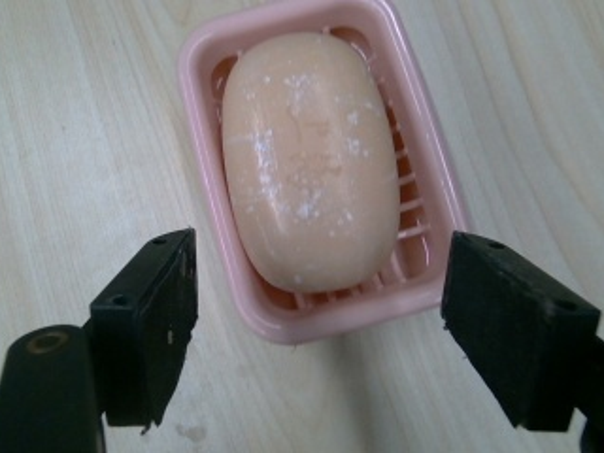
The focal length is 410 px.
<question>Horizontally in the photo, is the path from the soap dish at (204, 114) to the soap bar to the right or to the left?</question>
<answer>right</answer>
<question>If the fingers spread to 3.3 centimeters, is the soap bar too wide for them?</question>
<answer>yes</answer>
